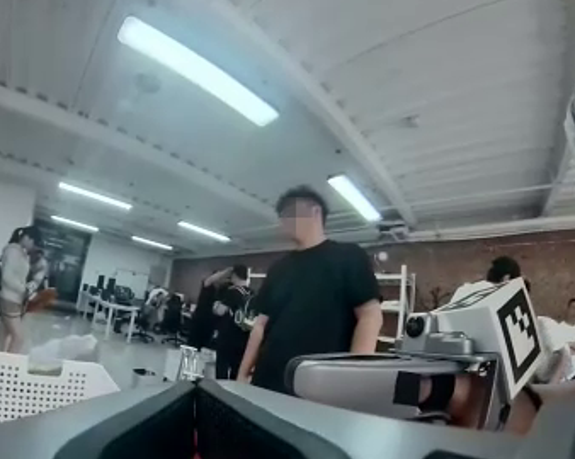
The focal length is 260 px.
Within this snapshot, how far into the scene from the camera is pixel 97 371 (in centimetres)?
42.9

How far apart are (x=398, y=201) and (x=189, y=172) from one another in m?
2.872

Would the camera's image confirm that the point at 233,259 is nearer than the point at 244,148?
No

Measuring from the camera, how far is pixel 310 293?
113.9cm

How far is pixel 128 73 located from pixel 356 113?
82.50 inches

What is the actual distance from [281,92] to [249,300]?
235.6 centimetres

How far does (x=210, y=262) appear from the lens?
5.511 meters

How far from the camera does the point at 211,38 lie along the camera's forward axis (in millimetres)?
1639

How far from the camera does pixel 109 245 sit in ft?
14.757

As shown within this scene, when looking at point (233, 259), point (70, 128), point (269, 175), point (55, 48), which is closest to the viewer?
point (55, 48)

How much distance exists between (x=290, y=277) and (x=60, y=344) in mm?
2690

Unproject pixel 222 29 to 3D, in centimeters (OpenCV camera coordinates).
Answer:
(-31.5, -126.5, 138.9)

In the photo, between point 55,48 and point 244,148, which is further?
point 244,148

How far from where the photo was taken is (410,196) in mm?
3862

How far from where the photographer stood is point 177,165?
10.517 ft

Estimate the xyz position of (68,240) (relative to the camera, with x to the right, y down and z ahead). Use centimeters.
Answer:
(-449.5, 16.0, 407.8)

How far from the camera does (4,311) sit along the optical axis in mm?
1291

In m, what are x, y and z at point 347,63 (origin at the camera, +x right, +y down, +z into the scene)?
(0.526, -1.256, 1.909)

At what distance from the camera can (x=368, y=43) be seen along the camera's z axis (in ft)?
5.659

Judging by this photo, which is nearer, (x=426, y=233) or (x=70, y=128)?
(x=70, y=128)

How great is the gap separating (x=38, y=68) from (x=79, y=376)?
2.853m

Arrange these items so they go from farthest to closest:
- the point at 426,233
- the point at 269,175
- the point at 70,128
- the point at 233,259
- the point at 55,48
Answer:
the point at 233,259
the point at 426,233
the point at 269,175
the point at 70,128
the point at 55,48

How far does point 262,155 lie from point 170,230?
3059 mm
